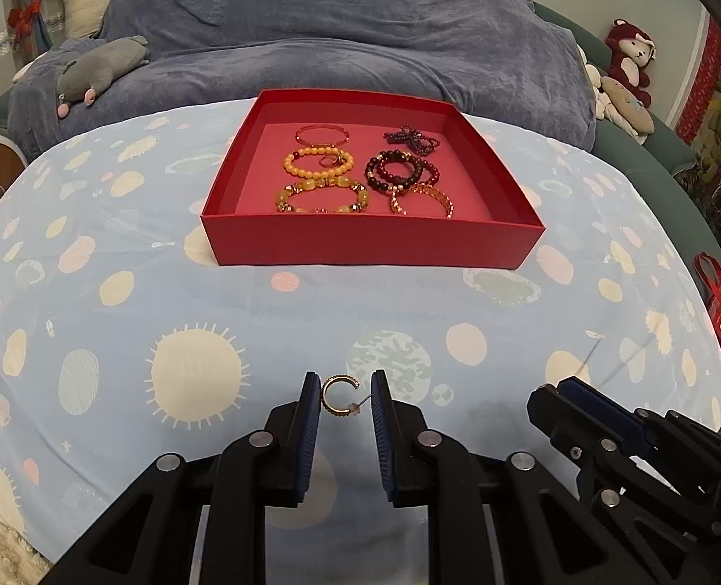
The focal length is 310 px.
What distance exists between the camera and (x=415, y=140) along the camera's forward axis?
33.1 centimetres

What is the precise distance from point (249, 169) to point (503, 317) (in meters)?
0.266

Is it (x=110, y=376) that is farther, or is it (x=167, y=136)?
(x=167, y=136)

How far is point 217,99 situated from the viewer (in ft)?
2.220

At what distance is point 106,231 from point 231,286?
160mm

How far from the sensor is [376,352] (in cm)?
18.6

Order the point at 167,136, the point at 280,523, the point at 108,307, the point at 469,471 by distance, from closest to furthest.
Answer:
1. the point at 469,471
2. the point at 280,523
3. the point at 108,307
4. the point at 167,136

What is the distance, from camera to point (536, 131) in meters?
0.847

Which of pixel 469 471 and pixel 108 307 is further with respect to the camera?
pixel 108 307

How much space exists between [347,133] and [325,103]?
0.052 m

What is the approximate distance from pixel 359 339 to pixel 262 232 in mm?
90

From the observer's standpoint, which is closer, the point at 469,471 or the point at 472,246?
the point at 469,471

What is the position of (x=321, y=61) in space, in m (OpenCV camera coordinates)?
(-0.101, -0.669, 0.707)

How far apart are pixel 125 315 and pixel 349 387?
0.166 metres

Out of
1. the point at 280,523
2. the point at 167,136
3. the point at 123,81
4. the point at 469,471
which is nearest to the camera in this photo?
the point at 469,471

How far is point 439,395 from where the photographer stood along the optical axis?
0.573 feet

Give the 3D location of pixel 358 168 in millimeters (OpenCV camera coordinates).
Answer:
(-1, -125, 296)

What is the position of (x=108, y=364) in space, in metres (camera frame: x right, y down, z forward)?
(-0.167, 0.048, 0.152)

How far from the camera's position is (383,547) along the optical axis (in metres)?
0.120

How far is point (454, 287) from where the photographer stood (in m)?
0.222

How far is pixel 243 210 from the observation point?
24.2cm

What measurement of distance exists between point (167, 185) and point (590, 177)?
0.631m

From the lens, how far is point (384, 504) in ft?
0.440
